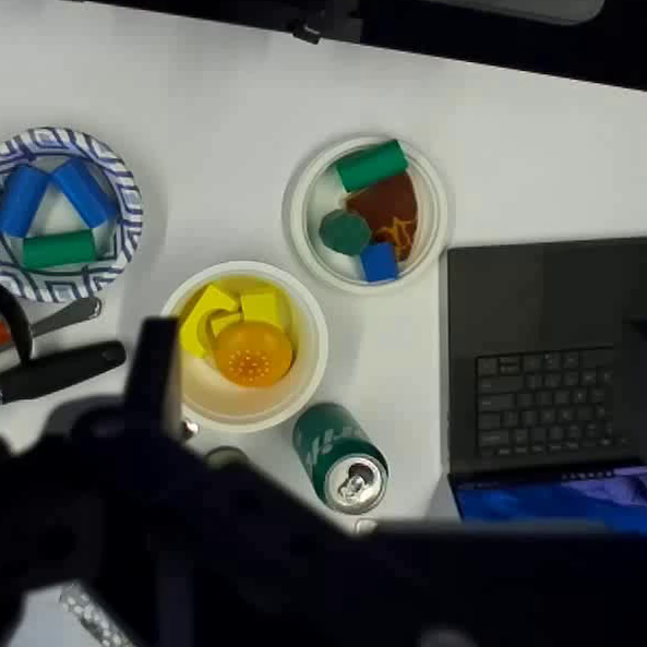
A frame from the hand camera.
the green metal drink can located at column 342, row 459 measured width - 59 mm.
